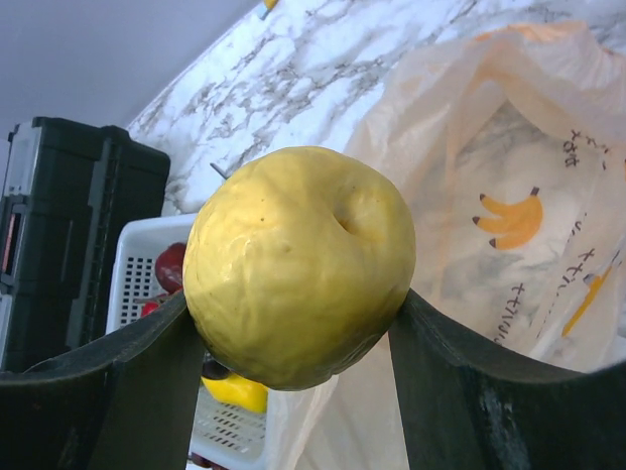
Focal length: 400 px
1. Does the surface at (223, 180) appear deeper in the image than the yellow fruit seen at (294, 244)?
Yes
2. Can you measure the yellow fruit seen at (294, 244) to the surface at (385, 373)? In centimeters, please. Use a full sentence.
The real-world distance between the yellow fruit seen at (294, 244) and the surface at (385, 373) is approximately 22.7 cm.
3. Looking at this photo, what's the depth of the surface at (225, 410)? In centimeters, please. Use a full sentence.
Along the camera's viewing axis, the surface at (225, 410) is 49.1 cm out.
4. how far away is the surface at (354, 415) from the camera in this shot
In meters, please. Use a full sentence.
Along the camera's viewing axis, the surface at (354, 415) is 0.291 m out.
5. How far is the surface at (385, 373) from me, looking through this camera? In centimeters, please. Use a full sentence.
The surface at (385, 373) has a depth from the camera of 29.2 cm.
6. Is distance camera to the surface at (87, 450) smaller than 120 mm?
Yes
